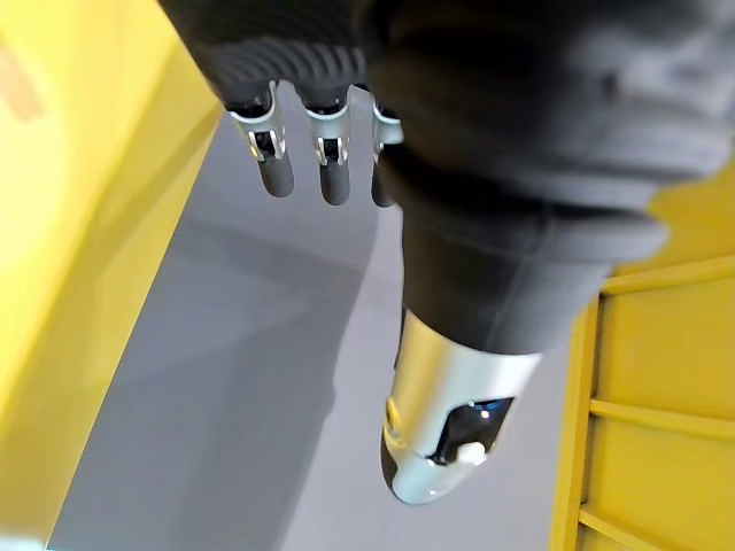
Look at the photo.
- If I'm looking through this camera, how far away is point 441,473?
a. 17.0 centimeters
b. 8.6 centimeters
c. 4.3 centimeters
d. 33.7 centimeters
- b
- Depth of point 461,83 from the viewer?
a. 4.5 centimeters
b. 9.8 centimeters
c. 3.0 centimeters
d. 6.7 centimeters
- a
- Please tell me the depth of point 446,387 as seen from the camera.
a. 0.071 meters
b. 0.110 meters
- a
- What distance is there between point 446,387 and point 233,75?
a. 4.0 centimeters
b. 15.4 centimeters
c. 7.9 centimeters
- c
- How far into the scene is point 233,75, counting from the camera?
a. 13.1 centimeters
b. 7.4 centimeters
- b
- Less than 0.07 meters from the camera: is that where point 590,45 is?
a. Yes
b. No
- a
